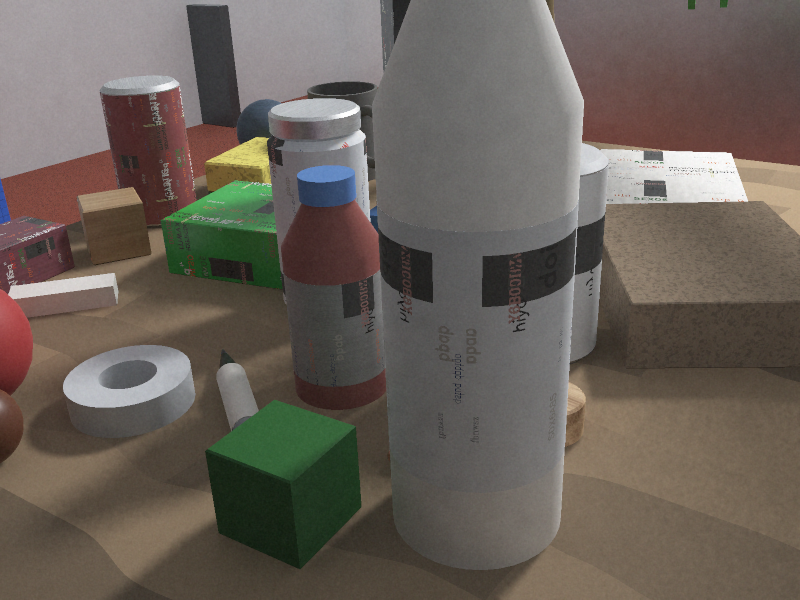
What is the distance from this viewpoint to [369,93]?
811 millimetres

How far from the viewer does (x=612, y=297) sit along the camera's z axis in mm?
528

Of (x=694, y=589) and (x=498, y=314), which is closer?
(x=498, y=314)

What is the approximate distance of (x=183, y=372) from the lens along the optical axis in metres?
0.47

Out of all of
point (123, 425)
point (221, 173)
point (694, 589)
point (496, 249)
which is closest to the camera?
point (496, 249)

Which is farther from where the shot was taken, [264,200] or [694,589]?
[264,200]

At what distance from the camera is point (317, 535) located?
0.36 m

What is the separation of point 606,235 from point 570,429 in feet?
0.63

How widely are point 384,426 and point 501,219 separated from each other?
194mm

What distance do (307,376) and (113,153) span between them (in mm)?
366

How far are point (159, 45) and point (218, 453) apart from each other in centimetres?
356.9

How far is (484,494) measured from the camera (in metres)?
0.33

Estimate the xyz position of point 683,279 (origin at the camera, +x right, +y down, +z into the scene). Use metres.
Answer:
(0.169, -0.012, 0.500)

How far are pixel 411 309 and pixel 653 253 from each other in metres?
0.28

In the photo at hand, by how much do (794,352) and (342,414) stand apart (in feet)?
0.86

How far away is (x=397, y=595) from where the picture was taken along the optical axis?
0.34m

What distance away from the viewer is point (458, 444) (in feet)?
1.06

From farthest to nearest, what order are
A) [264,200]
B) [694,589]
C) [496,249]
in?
[264,200] > [694,589] > [496,249]

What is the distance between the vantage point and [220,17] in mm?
3572

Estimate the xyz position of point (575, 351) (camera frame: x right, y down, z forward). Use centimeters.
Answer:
(10.3, 3.0, 49.1)

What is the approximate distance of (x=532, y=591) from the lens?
0.34 meters

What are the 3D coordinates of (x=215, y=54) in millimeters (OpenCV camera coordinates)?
(-806, -1072, 3665)
